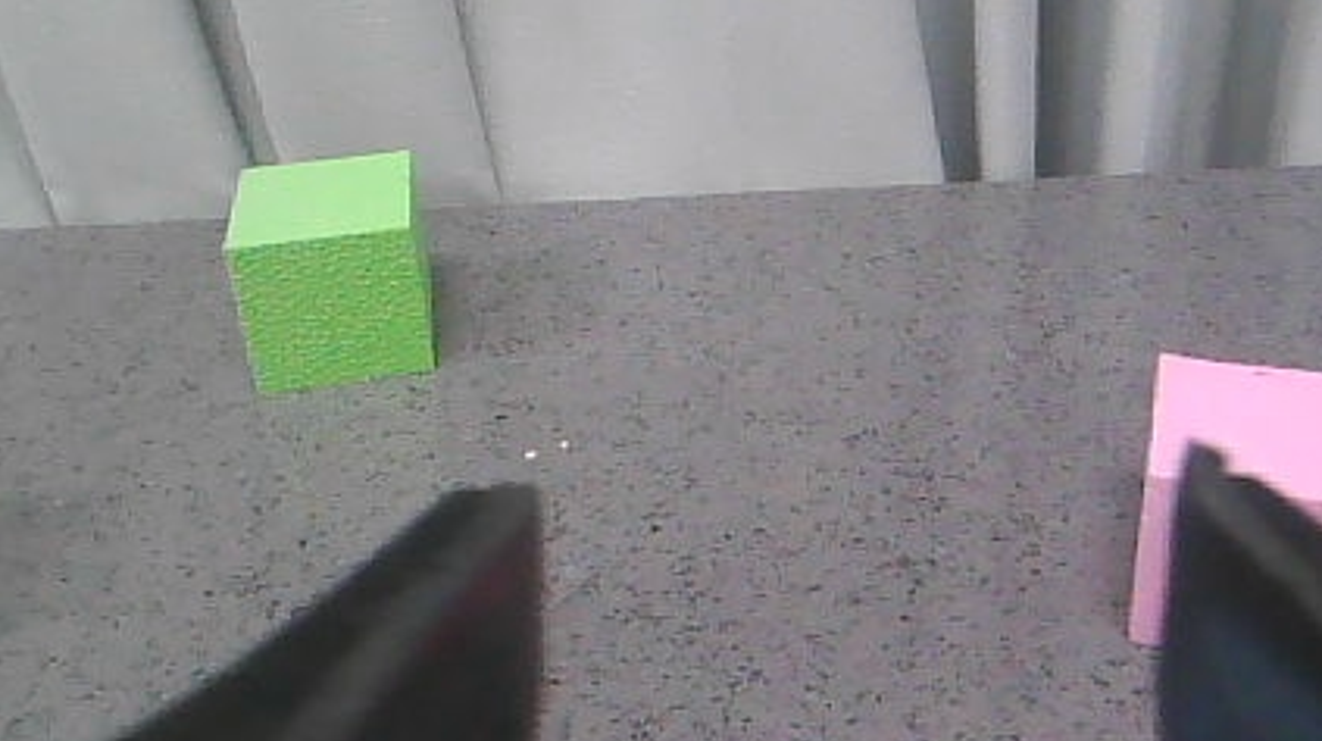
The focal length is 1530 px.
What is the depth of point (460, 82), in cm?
64.0
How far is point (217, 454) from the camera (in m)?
0.516
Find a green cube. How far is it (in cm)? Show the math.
Location: (329, 267)
Endpoints: (313, 164), (345, 381)
Size in the image = sqrt((345 - 313)**2 + (381 - 164)**2) = 219 px
True size ~ 8.0 cm
Depth = focal length * true size / size in the image = 1530 * 8.0 / 219 = 55.9 cm
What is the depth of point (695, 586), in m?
0.456
